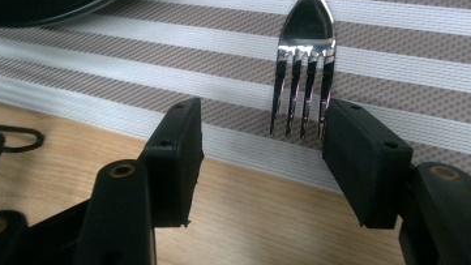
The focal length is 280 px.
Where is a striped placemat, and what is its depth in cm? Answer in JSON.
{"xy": [178, 45], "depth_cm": 14.1}
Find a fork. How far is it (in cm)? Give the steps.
Location: (308, 35)
Endpoints: (280, 42), (334, 48)
Span in the image = √((334 - 280)² + (48 - 42)²) = 54 px
Real span ≈ 2.3 cm
Distance from the camera = focal length × real span / span in the image = 280 × 2.3 / 54 = 11.9 cm
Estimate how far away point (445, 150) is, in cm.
10.5
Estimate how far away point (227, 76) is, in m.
0.13
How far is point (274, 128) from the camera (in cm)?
12.2
